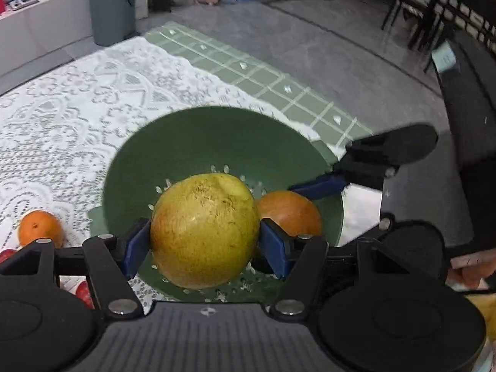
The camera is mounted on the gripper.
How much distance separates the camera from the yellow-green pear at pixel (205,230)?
approx. 12.4 cm

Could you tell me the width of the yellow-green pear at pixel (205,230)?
approx. 5.3 cm

